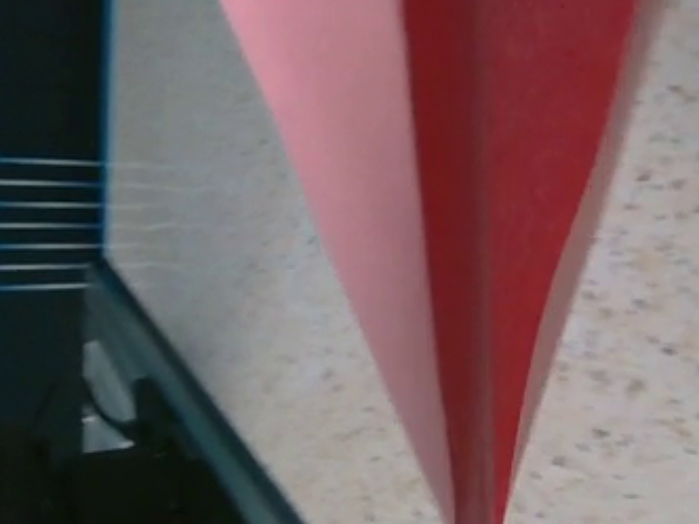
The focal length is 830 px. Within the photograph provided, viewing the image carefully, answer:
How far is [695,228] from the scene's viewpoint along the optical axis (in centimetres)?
16.5

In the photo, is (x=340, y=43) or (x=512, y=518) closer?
(x=340, y=43)

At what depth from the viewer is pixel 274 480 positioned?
1.239 ft

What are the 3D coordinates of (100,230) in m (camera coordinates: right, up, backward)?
(-0.219, 0.027, -0.753)

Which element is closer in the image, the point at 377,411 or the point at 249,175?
the point at 377,411

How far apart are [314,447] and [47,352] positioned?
19.71 inches

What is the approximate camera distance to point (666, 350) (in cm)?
17.2

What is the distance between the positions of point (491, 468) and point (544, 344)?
0.014m

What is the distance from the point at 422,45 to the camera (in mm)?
73

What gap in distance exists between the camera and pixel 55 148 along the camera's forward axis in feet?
2.359

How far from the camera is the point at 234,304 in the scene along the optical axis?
0.417m

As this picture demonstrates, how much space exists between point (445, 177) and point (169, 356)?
1.568ft

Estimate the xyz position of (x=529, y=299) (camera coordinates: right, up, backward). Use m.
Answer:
(0.018, -0.004, -0.081)

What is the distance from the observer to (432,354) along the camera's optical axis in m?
0.082

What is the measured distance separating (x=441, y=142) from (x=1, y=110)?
0.690 m

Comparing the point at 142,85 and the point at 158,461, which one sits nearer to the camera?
the point at 158,461

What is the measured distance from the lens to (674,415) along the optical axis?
170mm
